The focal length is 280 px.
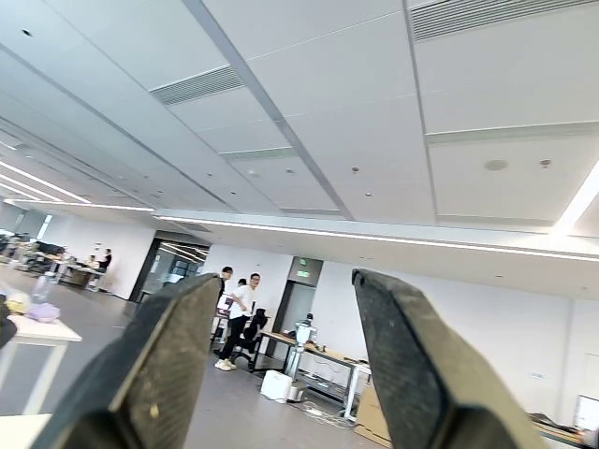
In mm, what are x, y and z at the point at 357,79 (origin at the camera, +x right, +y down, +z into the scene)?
(388, -1032, 1728)

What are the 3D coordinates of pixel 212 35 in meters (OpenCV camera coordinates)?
(-0.495, -1.317, 1.744)

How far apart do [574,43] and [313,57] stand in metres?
1.24

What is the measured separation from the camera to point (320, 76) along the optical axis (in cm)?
178.5

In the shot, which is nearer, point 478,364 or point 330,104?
point 478,364

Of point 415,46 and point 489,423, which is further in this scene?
point 415,46

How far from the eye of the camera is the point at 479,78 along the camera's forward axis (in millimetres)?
1493

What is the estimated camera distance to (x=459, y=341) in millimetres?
64

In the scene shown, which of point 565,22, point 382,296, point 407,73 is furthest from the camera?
point 407,73

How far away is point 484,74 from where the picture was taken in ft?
4.83

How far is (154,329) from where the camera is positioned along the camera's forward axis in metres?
0.06

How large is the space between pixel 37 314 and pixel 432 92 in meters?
2.35

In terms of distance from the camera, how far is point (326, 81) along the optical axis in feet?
5.94

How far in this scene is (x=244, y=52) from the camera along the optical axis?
1.79 meters

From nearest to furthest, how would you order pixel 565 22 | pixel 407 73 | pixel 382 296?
pixel 382 296
pixel 565 22
pixel 407 73

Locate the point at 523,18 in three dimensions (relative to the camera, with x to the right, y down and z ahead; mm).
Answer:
(987, -997, 1199)

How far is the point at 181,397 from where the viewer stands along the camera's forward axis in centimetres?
7.0

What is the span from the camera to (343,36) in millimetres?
1518

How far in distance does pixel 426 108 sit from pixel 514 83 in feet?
1.43

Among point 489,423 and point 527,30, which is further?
point 527,30

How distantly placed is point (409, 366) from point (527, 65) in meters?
1.94

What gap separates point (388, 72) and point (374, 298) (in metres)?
1.93

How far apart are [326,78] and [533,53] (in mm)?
1043
